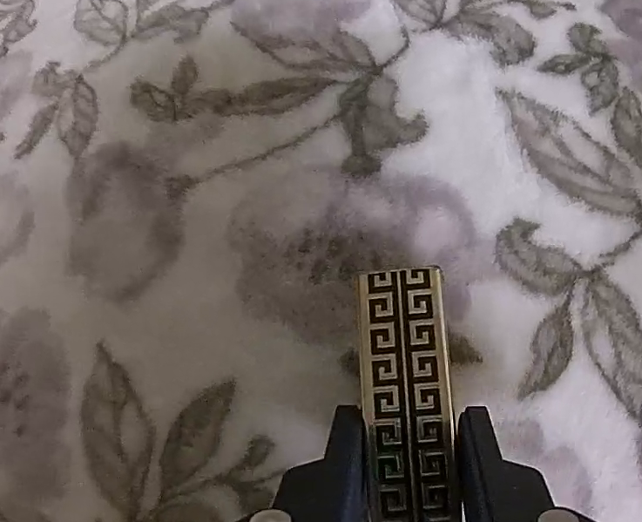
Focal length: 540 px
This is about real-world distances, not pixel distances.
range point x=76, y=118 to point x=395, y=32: 13.2 cm
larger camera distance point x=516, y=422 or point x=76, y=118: point x=76, y=118
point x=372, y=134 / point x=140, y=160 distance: 8.3 cm
